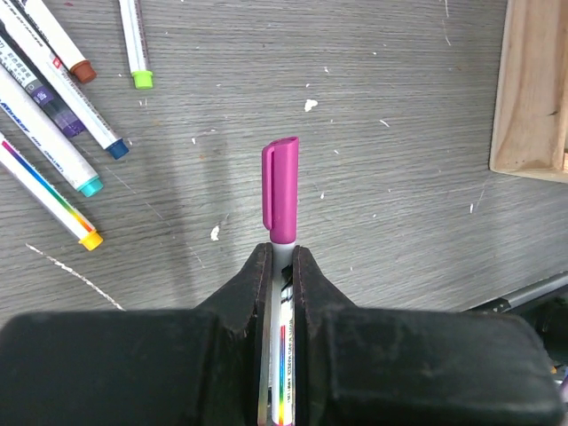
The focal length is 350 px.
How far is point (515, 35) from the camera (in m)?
0.304
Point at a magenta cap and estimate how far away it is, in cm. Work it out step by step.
Pixel: (280, 154)
Edges: (280, 139), (280, 243)
Span in the image = 243 − 139 = 104 px
True span ≈ 4.0 cm
Depth = focal length × true span ÷ span in the image = 350 × 4.0 ÷ 104 = 13.5 cm
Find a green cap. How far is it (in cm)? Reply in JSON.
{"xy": [143, 77], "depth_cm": 18.3}
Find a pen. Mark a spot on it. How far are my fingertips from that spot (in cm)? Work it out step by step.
Where the fingertips would meet: at (279, 254), depth ≈ 14.9 cm
Pen: at (16, 104), depth ≈ 16.1 cm
Forward = object depth − fingertip depth = 16.1 − 14.9 = 1.2 cm
Right of the fingertips ≈ -12.3 cm
Down from the fingertips ≈ -6.8 cm
Total distance = √(forward² + right² + down²) = √(1.2² + (-12.3)² + (-6.8)²) = 14.1 cm
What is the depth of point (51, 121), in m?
0.171
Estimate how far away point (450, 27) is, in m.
0.283
